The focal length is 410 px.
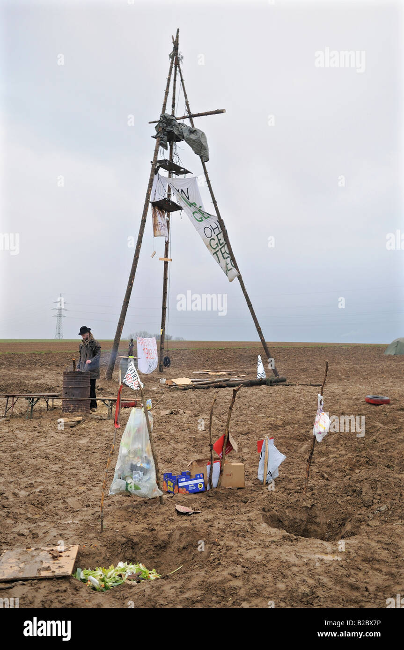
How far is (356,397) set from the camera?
10.8 metres

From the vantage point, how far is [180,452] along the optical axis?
702 centimetres

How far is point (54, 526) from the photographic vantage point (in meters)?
4.35

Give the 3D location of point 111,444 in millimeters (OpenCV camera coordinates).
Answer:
(-1644, 2168, 7465)

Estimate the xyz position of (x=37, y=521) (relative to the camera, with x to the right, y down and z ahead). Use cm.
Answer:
(-179, 214, 448)

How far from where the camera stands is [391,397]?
35.5ft

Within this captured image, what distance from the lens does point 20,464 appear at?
20.6ft

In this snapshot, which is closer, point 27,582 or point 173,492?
point 27,582

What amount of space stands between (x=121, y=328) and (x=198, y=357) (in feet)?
36.7

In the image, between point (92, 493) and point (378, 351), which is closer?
point (92, 493)

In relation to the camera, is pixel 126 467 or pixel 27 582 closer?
pixel 27 582

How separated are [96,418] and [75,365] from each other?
1285 mm

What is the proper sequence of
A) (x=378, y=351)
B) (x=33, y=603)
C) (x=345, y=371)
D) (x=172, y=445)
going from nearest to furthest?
(x=33, y=603) → (x=172, y=445) → (x=345, y=371) → (x=378, y=351)

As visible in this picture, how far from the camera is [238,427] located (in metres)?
8.65

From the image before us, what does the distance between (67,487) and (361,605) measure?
3920mm

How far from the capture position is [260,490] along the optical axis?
5.41 m

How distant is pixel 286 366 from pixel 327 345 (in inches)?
1013

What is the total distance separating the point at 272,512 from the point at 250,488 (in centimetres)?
72

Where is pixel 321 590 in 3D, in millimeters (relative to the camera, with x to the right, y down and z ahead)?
(907, 2015, 3105)

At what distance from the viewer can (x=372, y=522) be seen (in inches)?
176

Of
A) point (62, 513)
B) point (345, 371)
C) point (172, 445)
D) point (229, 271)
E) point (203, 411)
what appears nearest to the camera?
point (62, 513)

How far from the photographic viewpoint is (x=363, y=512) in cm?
472

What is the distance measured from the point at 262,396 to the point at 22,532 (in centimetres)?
871
